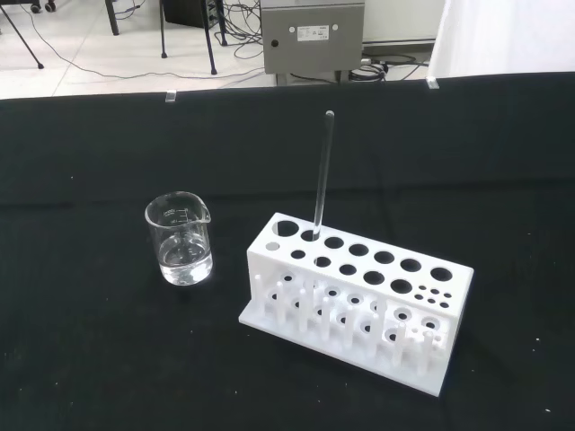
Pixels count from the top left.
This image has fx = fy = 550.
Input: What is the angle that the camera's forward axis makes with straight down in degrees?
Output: 50
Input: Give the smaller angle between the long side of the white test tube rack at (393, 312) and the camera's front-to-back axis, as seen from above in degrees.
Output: 62
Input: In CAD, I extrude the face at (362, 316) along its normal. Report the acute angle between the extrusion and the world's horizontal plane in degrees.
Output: 3
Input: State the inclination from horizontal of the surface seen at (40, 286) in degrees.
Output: 0
